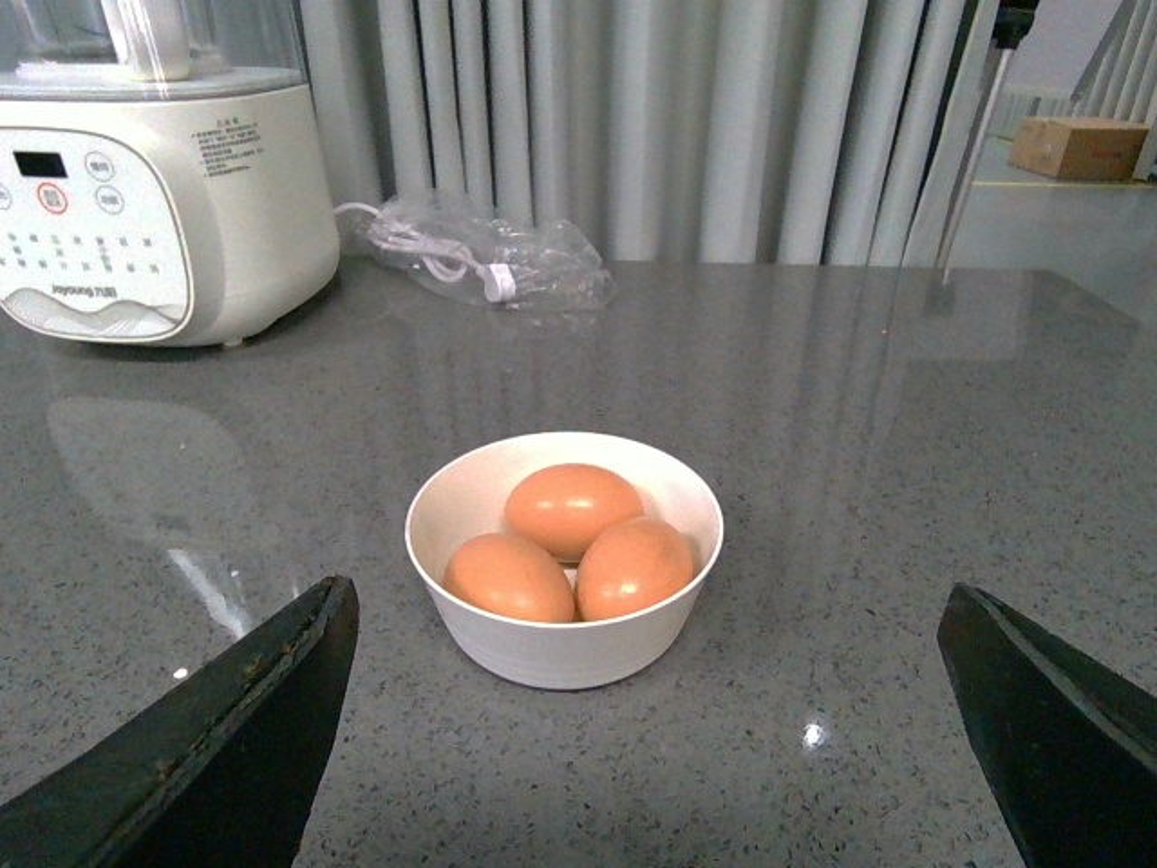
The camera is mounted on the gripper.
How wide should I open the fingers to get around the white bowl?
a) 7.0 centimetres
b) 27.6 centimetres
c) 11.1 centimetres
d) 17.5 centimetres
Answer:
c)
